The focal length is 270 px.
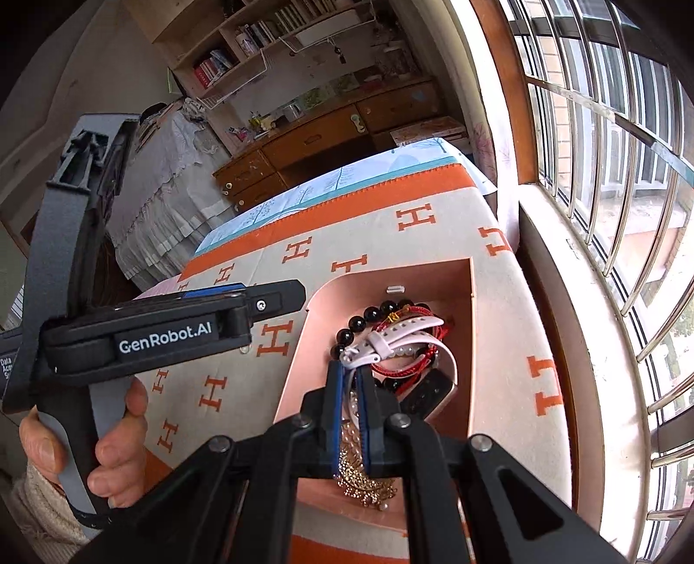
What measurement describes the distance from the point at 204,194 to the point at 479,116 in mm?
1398

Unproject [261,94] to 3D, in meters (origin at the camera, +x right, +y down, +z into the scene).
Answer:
(-0.543, -1.291, 1.242)

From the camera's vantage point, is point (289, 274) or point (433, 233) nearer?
point (433, 233)

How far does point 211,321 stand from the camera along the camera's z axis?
8.5 cm

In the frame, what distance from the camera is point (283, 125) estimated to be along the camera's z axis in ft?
3.856

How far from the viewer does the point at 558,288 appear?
55.0 centimetres

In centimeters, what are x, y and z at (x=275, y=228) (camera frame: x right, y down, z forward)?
(-13.5, -13.0, 46.9)

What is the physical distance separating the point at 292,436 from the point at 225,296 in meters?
0.053

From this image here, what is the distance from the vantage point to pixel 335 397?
0.091 m

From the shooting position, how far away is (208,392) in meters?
0.285

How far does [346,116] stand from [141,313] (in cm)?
115.8

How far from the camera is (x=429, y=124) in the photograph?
2.543 ft

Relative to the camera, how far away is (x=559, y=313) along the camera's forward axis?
0.569 metres

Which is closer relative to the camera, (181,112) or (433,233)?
(433,233)

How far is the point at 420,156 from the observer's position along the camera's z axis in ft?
1.358

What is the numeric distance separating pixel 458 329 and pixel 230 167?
139.1 cm

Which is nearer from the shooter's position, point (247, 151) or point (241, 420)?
point (241, 420)
